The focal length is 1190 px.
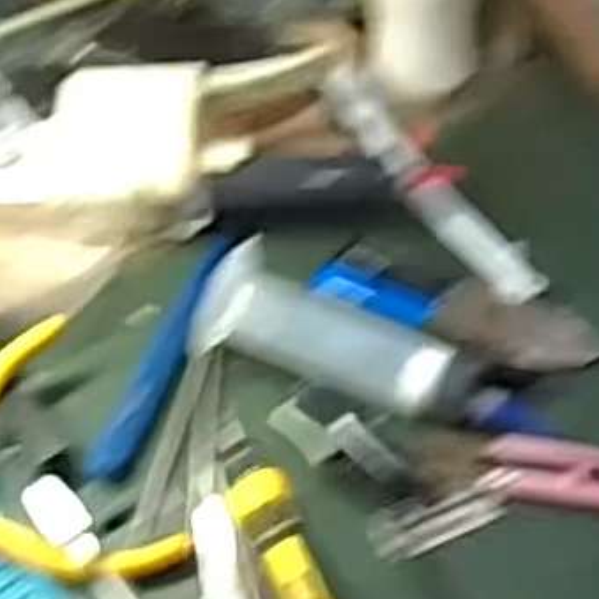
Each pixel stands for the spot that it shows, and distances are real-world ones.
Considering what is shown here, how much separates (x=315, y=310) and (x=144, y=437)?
0.296 feet

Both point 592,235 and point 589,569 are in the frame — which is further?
point 592,235

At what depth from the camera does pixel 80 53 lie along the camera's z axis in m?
0.630

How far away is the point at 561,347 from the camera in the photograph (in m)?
0.469

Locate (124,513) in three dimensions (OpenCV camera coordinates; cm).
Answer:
(-6.4, 7.8, 43.0)

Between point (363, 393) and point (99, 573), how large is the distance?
0.123 m

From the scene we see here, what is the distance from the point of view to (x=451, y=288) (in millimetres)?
500

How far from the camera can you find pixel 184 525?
42.3cm

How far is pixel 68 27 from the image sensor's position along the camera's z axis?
0.660 metres

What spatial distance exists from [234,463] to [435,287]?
124 millimetres

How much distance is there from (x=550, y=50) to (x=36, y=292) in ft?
0.909

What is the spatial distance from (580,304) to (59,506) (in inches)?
8.78

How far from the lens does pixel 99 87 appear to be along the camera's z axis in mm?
533

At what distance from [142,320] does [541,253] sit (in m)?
0.171

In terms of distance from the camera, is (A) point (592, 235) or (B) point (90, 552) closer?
(B) point (90, 552)

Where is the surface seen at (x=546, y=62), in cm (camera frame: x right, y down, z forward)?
(12.4, -11.8, 60.5)

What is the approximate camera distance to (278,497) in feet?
1.361

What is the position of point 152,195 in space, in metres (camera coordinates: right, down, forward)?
(-0.062, -0.044, 0.507)

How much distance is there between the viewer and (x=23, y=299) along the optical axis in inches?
19.63

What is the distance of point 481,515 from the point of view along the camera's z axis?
0.417 meters
